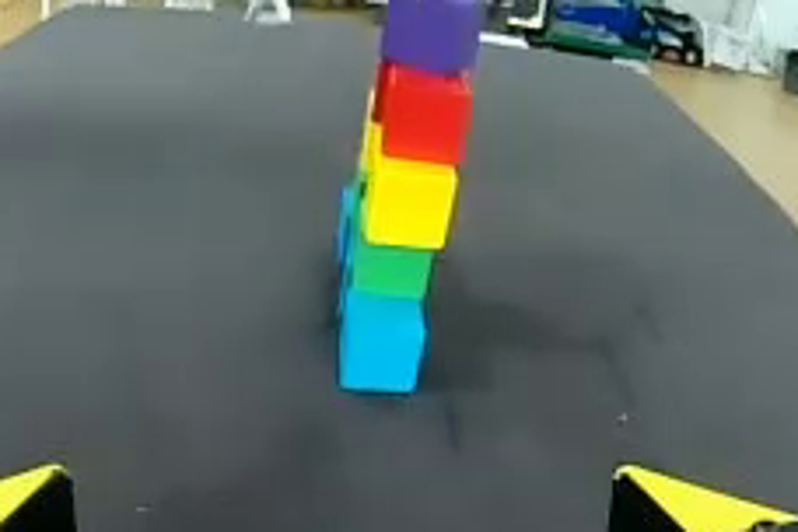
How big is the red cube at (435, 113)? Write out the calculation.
Real span ≈ 3.4 cm
Edges: (379, 113), (470, 113)
Apparent span = 470 - 379 = 91 px
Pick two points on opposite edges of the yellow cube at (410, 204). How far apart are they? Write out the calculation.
Real span ≈ 3.3 cm
Edges: (365, 195), (451, 212)
Apparent span = √((451 - 365)² + (212 - 195)²) = 88 px
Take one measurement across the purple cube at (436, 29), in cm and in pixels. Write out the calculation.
Real span ≈ 3.4 cm
Edges: (388, 17), (476, 39)
Apparent span = √((476 - 388)² + (39 - 17)²) = 91 px
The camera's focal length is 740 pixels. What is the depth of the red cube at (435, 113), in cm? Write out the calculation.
Depth = focal length · real span / apparent span = 740 · 3.4 / 91 = 27.6 cm
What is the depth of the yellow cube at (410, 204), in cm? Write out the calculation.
Depth = focal length · real span / apparent span = 740 · 3.3 / 88 = 27.8 cm
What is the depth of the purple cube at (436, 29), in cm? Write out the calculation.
Depth = focal length · real span / apparent span = 740 · 3.4 / 91 = 27.6 cm
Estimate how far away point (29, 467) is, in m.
0.231
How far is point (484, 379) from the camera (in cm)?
30.9
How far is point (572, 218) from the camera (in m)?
0.458
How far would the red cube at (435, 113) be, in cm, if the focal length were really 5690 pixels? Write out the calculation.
Depth = focal length · real span / apparent span = 5690 · 3.4 / 91 = 212.6 cm
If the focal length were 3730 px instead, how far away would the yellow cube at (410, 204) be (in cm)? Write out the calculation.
Depth = focal length · real span / apparent span = 3730 · 3.3 / 88 = 139.9 cm
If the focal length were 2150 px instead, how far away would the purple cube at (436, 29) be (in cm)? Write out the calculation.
Depth = focal length · real span / apparent span = 2150 · 3.4 / 91 = 80.3 cm
